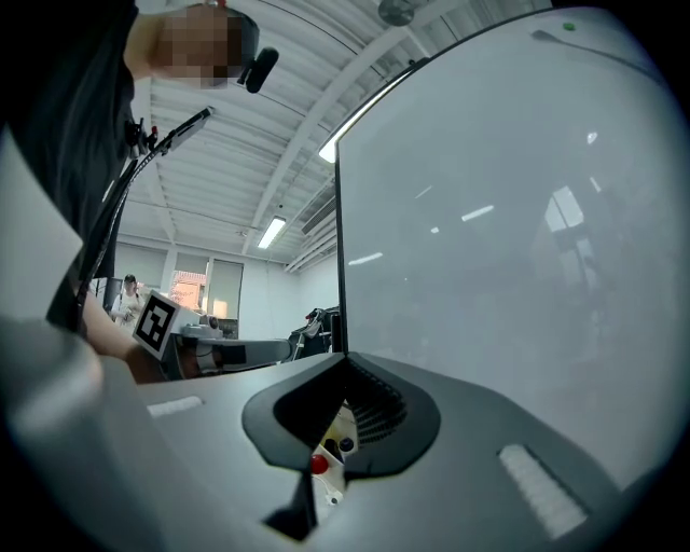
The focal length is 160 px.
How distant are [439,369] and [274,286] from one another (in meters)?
4.561

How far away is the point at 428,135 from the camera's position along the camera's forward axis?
223mm

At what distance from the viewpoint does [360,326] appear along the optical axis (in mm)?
294

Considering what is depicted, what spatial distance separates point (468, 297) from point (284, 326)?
460.2 centimetres

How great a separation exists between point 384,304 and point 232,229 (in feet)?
12.072

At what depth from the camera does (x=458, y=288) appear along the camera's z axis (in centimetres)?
18.1

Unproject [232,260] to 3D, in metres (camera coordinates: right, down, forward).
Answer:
(-2.991, -0.336, 3.719)

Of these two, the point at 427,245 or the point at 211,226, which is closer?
the point at 427,245

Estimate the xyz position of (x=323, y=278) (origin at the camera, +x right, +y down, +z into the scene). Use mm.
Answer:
(-530, 125, 3696)

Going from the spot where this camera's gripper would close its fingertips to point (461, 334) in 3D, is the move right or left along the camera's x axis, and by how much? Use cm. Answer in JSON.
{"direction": "right", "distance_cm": 14.9}

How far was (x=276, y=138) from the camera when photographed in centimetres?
136.9

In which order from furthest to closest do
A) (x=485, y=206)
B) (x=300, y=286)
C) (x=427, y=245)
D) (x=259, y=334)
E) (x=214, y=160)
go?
(x=300, y=286), (x=259, y=334), (x=214, y=160), (x=427, y=245), (x=485, y=206)

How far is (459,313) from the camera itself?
6.92 inches

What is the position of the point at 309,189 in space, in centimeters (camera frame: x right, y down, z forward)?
(-53.7, -121.7, 216.7)

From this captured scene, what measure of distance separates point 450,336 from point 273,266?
15.295ft

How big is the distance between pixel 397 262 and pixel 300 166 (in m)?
2.106

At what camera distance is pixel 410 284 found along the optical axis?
0.768ft

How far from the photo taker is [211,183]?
174.8cm

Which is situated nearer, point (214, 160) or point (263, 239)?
point (214, 160)

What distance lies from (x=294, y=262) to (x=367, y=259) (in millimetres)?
3888

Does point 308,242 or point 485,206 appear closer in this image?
point 485,206

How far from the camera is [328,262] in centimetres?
365.7

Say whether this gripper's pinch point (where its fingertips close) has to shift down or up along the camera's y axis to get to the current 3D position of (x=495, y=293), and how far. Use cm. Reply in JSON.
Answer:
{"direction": "up", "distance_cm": 2.9}

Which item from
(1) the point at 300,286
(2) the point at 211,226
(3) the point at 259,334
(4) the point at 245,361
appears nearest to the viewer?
(4) the point at 245,361

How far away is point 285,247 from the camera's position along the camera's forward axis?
12.517 feet

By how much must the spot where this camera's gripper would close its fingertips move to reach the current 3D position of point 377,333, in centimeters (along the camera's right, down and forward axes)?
(5.9, 5.0, 15.8)

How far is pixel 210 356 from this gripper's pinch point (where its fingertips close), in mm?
128
